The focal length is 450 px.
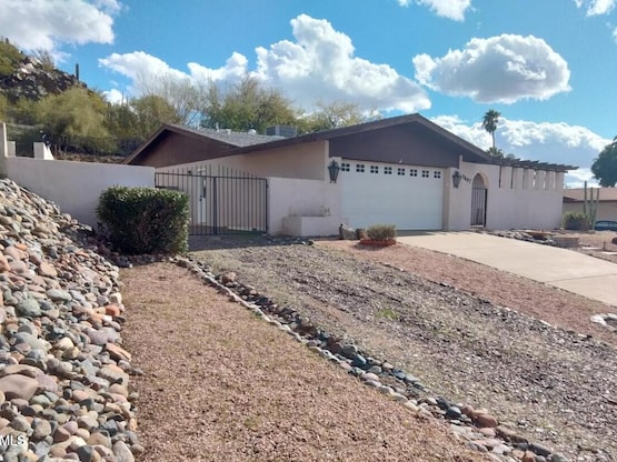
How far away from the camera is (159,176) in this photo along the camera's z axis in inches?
830

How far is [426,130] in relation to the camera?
17043 mm

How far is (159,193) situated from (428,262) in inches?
249

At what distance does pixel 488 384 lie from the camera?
199 inches

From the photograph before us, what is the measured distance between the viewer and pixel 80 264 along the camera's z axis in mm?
6463

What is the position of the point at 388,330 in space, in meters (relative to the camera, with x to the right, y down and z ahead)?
(1.10, 1.37, 6.23)

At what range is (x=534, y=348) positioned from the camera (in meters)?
6.37

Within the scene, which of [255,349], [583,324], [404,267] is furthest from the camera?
[404,267]

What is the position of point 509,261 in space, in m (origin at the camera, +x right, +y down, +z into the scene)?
(5.38, 0.82, 12.11)

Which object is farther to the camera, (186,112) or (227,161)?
(186,112)

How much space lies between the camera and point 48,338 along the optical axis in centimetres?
383

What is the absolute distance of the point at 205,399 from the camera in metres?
3.61

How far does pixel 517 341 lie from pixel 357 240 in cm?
664

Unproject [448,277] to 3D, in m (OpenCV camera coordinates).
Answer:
(3.00, 0.99, 9.69)

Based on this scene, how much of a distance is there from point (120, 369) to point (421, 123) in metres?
14.7

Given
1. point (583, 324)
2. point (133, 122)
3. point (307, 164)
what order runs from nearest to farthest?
point (583, 324) → point (307, 164) → point (133, 122)

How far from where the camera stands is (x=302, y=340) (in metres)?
5.33

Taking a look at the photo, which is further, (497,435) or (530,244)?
(530,244)

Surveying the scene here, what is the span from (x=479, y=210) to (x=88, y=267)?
59.5ft

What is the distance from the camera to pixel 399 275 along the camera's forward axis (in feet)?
30.2

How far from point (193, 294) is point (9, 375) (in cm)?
359

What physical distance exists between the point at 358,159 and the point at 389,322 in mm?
9705
